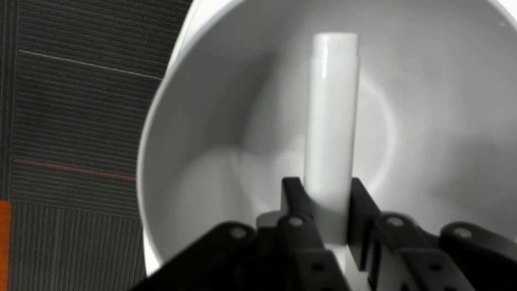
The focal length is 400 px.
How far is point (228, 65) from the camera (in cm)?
17.8
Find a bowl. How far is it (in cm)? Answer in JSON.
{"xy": [491, 93], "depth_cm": 18.1}
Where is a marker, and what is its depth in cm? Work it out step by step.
Position in the image: (334, 110)
Endpoints: (323, 220), (337, 33)
Span in the image = sqrt((337 - 323)^2 + (220 - 33)^2) = 188 px
True span: about 6.7 cm
Distance = focal length * true span / span in the image = 400 * 6.7 / 188 = 14.3 cm
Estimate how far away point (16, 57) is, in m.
0.856
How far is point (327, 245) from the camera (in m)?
0.153
